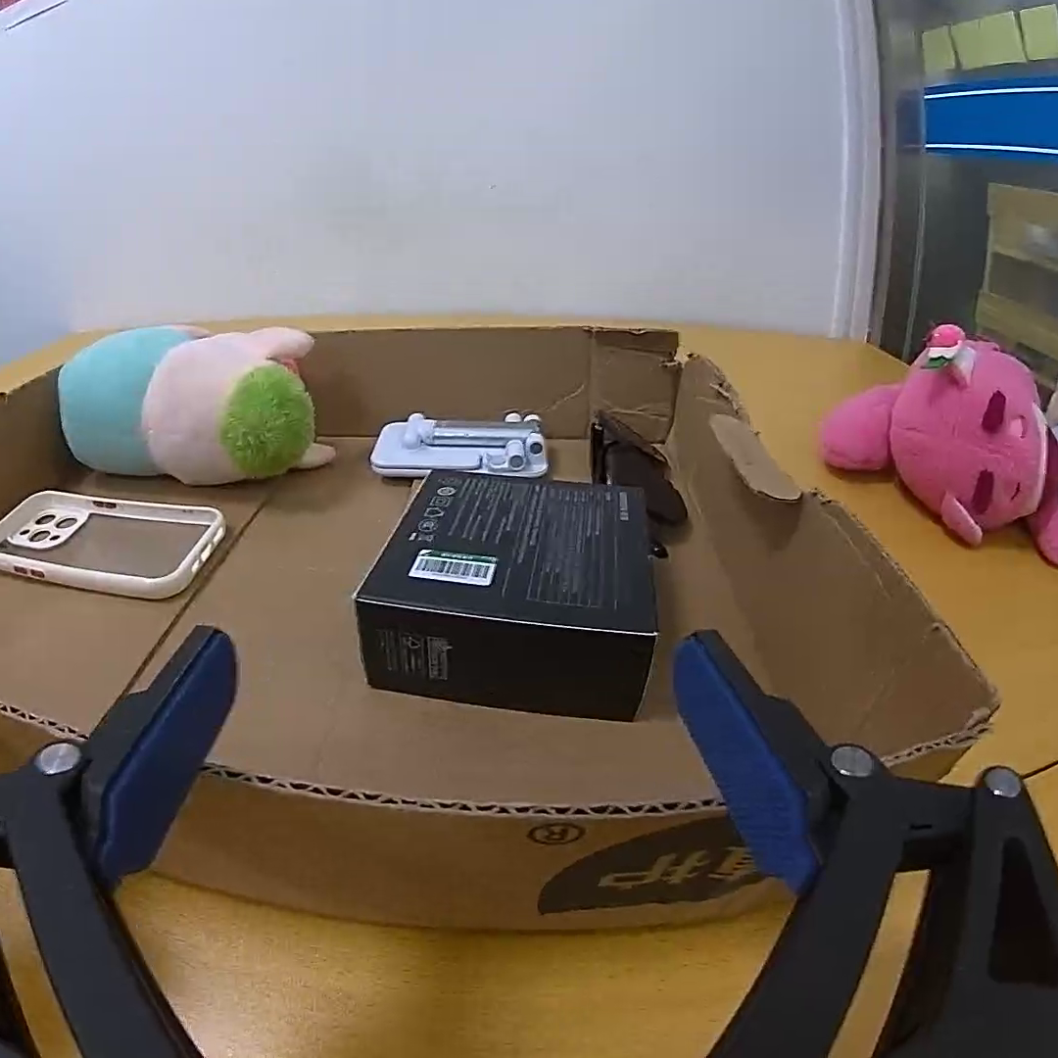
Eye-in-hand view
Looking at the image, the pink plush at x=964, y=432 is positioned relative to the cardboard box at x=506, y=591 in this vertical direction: up.
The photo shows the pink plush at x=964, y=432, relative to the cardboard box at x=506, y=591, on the right.
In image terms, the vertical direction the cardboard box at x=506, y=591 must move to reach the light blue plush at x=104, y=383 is up.
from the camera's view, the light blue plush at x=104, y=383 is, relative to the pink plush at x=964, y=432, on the left.
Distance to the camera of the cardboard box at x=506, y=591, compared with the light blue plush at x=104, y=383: closer.
